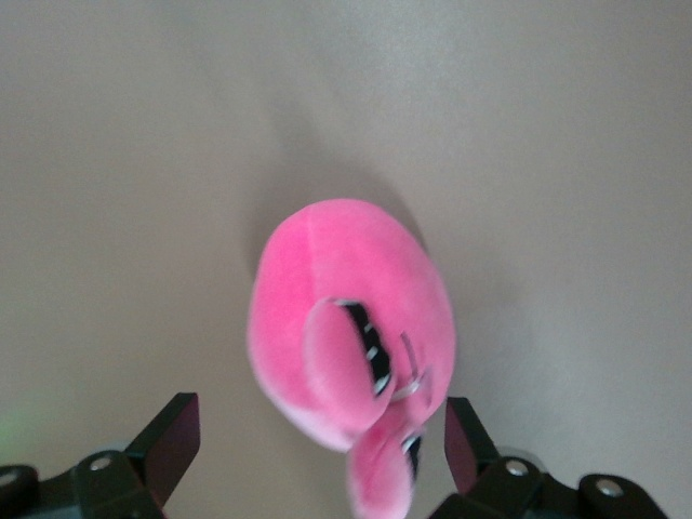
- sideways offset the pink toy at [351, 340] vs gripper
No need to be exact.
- 1 cm to the right or so.
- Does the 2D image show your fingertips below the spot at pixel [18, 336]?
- Yes.
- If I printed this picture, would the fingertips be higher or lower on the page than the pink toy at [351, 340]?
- The fingertips are lower in the picture.
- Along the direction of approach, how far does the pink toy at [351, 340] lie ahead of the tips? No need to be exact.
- The pink toy at [351, 340]: 3 cm.
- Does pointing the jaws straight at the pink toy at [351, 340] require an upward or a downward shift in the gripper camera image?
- It has to go up to point at the pink toy at [351, 340].
